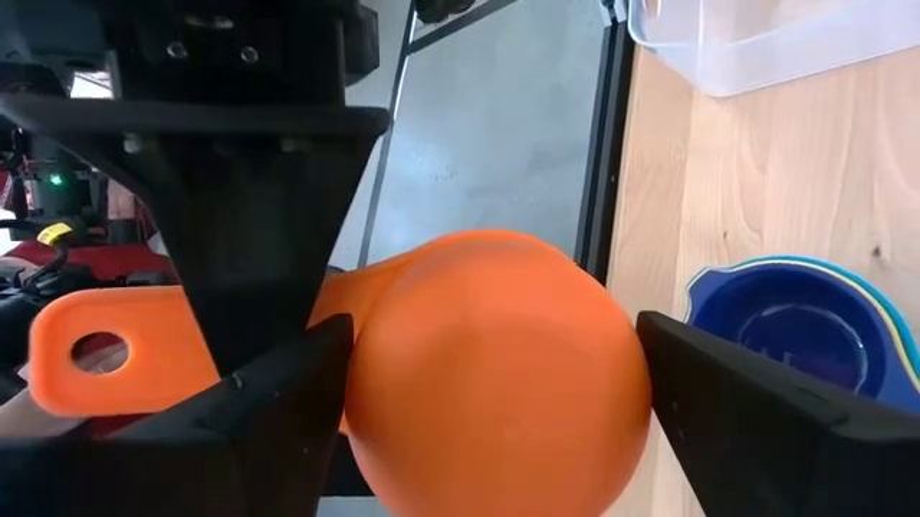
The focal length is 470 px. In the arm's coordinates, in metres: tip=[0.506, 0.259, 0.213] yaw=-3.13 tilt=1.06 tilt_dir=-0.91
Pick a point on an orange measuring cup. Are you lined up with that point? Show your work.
Orange measuring cup: at (489, 375)
Going straight down, the gripper lands at: (502, 336)
Offset right in the picture ~ 0.011 m, after correcting for the viewing angle (in raw pixels, the point is left of the landing spot)
Offset up in the picture ~ -0.011 m
Picture right, in the arm's axes = (cos(yaw), sin(yaw)) = (cos(-3.13), sin(-3.13)) = (-1.000, -0.012)
Picture up, in the arm's axes = (-sin(yaw), cos(yaw)) = (0.012, -1.000)
Move = offset right * picture right + offset up * picture up = 0.011 * (-1.000, -0.012) + (-0.011) * (0.012, -1.000) = (-0.011, 0.011) m
New position = tip + move = (0.506, 0.259) + (-0.011, 0.011) = (0.495, 0.270) m
Distance to move = sqrt((-0.011)**2 + 0.011**2) = 0.016 m
Lined up (within 0.02 m)? 0.016 < 0.02, so yes
